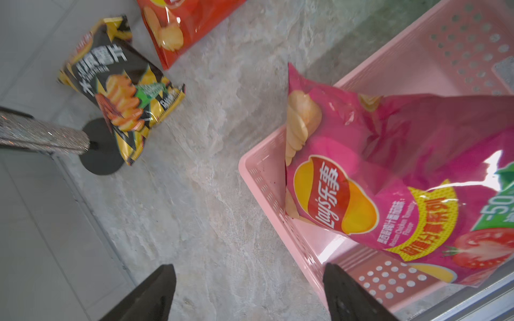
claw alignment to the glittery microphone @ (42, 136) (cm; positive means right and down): [-28, -1]
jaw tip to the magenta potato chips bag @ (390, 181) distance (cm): 13
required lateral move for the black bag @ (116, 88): left
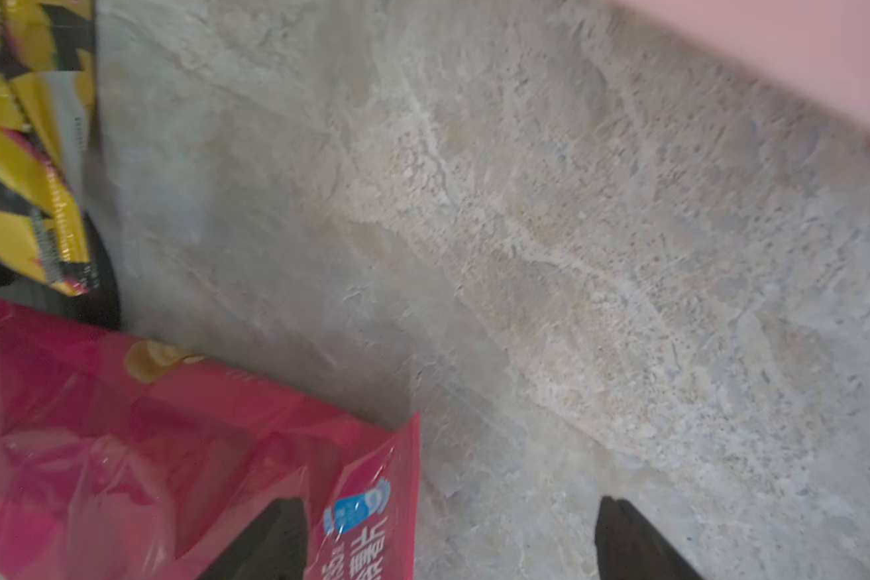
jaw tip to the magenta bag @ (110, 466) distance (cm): 14
